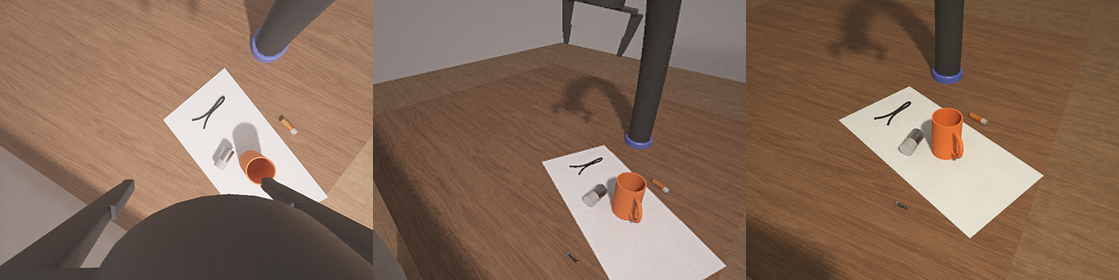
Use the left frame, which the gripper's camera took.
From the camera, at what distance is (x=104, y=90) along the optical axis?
1.707ft

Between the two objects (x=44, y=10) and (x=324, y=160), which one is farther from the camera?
(x=44, y=10)

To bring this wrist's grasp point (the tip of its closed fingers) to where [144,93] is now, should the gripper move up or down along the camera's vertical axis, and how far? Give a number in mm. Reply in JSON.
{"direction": "up", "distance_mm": 176}

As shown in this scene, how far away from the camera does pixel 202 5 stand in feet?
1.483

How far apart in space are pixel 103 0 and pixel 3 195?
73.8 centimetres

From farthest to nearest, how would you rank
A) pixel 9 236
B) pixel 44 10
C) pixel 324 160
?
pixel 44 10 → pixel 9 236 → pixel 324 160

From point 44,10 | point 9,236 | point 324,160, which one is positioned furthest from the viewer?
point 44,10

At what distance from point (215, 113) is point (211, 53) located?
167 millimetres

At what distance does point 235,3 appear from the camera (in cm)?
43.9

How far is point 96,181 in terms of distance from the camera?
554mm

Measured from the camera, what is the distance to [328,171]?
0.439 m

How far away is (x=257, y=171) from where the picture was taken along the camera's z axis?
1.494ft

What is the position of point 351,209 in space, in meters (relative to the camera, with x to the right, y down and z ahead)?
(1.305, 0.546, 1.286)

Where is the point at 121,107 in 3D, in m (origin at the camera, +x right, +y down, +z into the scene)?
(-0.206, -0.103, 0.516)

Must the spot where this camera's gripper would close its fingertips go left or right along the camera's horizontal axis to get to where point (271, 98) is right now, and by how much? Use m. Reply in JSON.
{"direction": "right", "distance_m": 0.225}

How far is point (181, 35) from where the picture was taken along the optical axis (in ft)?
1.537

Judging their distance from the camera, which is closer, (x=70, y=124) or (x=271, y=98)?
(x=271, y=98)

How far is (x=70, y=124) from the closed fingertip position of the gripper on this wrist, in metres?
0.593

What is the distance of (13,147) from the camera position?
59.6 centimetres

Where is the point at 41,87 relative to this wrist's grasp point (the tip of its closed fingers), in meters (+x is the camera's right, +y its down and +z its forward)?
(-0.503, -0.211, 0.432)

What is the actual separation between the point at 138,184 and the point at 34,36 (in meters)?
0.604

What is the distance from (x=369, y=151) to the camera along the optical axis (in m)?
1.232

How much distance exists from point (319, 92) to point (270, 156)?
8.11 inches

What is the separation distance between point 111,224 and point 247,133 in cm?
66.2

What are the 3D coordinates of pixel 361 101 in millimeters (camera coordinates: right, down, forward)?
(444, -97, 413)

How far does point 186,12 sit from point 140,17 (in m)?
0.136
